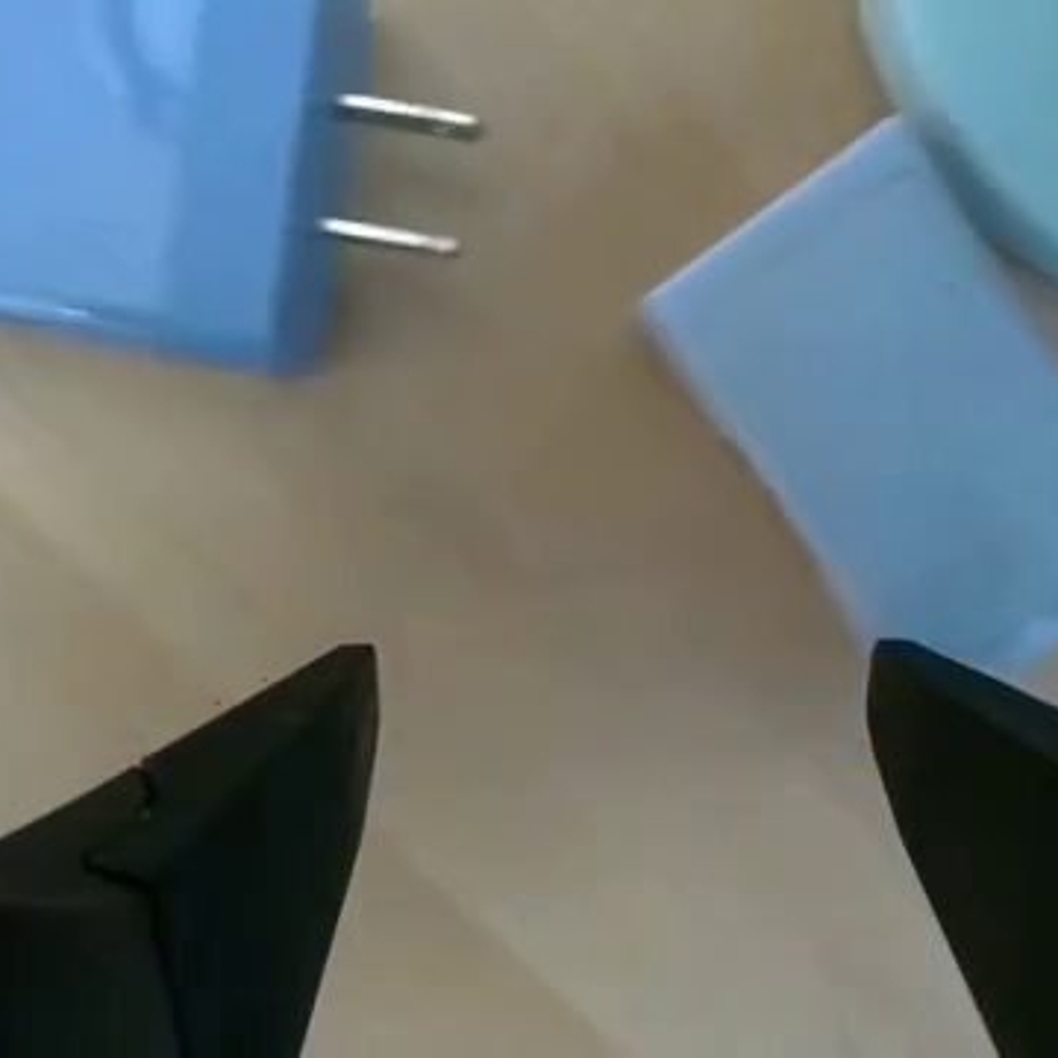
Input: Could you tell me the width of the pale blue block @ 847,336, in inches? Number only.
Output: 1.4
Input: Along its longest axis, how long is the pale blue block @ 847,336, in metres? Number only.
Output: 0.061
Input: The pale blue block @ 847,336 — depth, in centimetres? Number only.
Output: 10.8
